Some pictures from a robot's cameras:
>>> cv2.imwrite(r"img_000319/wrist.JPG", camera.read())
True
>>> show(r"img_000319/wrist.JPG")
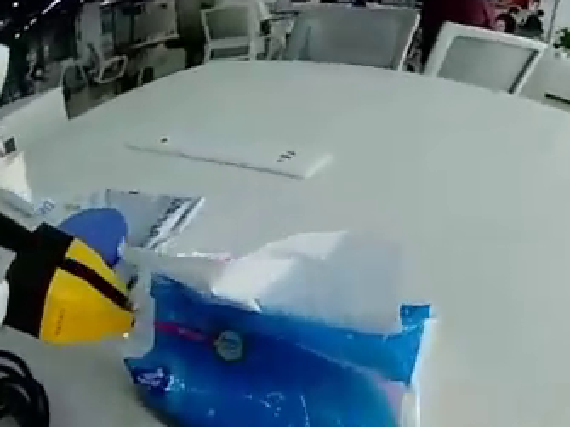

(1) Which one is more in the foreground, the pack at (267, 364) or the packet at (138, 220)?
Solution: The pack, I think.
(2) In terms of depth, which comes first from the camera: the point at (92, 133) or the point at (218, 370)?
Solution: Should be the point at (218, 370).
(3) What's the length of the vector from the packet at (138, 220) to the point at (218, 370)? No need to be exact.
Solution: roughly 202mm
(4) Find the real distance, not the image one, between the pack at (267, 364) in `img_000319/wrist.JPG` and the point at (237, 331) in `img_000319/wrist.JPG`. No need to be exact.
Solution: I get 19mm.
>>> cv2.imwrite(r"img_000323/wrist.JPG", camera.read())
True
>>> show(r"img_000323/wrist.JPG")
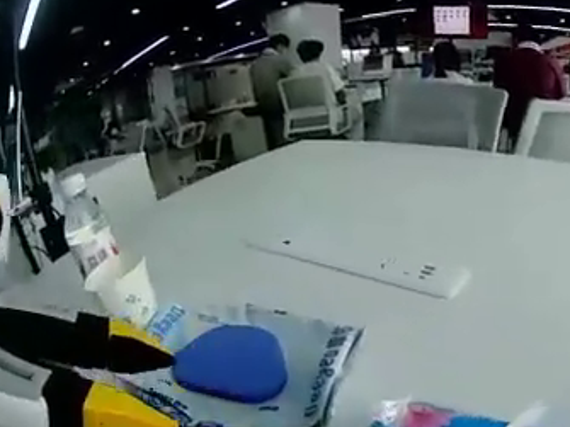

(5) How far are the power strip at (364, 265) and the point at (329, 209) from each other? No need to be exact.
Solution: 190mm or so.
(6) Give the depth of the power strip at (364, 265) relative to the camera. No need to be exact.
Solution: 392mm from the camera.
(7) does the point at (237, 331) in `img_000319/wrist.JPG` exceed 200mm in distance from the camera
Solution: No.
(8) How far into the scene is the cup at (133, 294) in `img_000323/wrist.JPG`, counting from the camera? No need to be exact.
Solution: Depth: 333mm.
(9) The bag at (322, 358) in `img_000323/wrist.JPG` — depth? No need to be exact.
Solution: 257mm.
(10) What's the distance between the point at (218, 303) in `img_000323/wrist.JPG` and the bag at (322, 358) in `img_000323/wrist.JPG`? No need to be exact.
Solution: Looks like 166mm.
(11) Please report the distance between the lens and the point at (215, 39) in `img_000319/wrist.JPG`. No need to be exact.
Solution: Approximately 2535mm.
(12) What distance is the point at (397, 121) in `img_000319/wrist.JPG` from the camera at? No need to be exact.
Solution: Around 479mm.
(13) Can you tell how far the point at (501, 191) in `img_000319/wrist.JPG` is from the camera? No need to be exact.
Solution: 310mm from the camera.
